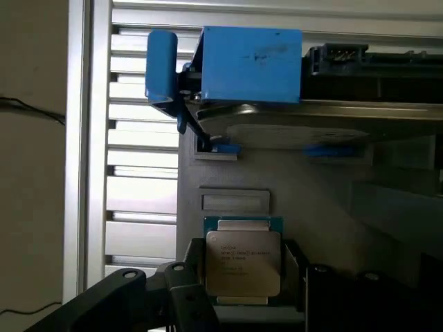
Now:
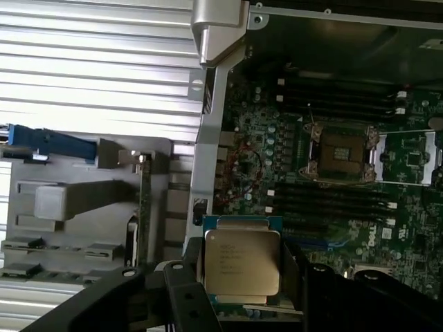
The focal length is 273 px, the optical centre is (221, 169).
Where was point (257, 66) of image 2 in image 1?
out of view
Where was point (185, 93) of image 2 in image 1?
out of view
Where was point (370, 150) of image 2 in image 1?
out of view
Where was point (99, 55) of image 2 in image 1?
out of view
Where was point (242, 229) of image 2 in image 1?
moved
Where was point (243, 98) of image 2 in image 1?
out of view
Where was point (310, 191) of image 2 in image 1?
out of view
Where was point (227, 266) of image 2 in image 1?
moved
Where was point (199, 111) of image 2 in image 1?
out of view
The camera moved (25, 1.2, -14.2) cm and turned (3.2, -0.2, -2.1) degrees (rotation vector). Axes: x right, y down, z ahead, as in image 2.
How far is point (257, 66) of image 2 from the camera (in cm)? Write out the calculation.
Same point in image 1: out of view, so can't triangulate
Estimated depth ~ 33.0 cm
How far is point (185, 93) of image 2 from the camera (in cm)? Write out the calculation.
Same point in image 1: out of view, so can't triangulate
Estimated depth ~ 36.7 cm
